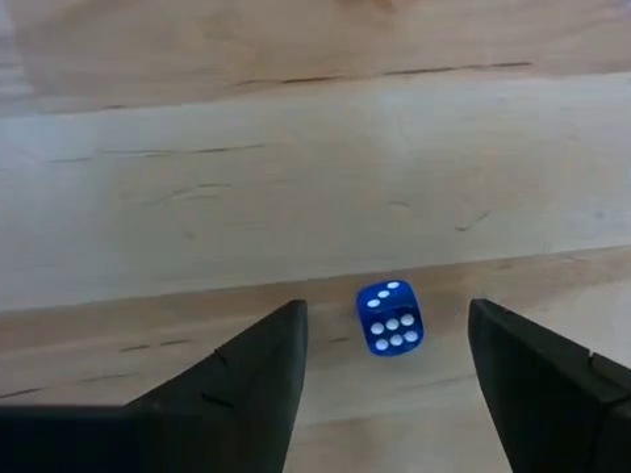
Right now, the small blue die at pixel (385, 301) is 0.010 metres from the gripper tips.
